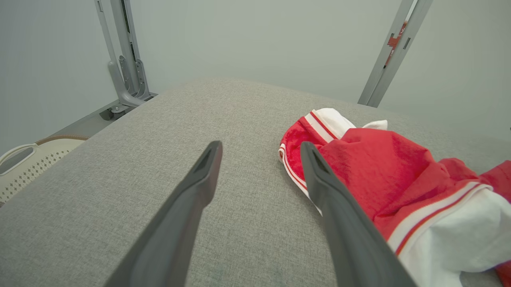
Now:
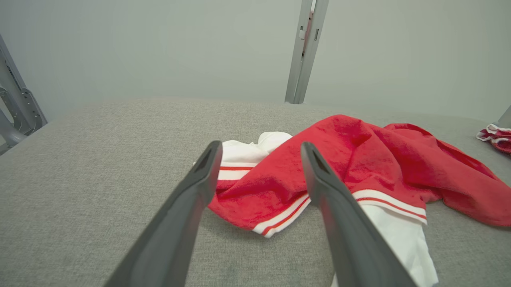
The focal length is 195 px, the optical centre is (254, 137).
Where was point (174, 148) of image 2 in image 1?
[276, 121]
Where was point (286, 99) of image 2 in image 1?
[359, 101]
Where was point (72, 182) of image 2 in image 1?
[207, 130]
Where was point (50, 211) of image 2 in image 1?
[196, 144]
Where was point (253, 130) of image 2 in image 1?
hidden
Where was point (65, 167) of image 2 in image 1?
[199, 119]
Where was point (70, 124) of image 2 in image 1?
[193, 90]
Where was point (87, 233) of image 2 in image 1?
[224, 164]
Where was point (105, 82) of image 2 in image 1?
[200, 63]
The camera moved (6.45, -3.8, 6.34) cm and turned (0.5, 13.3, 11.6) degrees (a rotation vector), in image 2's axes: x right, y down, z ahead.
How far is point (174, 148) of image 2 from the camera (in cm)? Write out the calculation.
Same point in image 1: (276, 121)
Lens distortion: small
Corrected for the turn = (276, 121) rotated by (-0.5, -13.3, -11.6) degrees = (227, 123)
Disparity in x = 227 − 174 = 53 px
Pixels from centre = 227 − 254 = -27 px
Depth = (focal length × move right − pixels from centre × move ahead) ÷ disparity = (195 × 6.45 − (-27) × 6.34) ÷ 53 = (1257.75 − (-171.18)) ÷ 53 = 1428.93 ÷ 53 = 27.0 cm
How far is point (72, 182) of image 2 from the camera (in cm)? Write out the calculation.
Same point in image 1: (207, 130)
Lens distortion: too large to triangulate
Depth by eye ≈ 20.9 cm
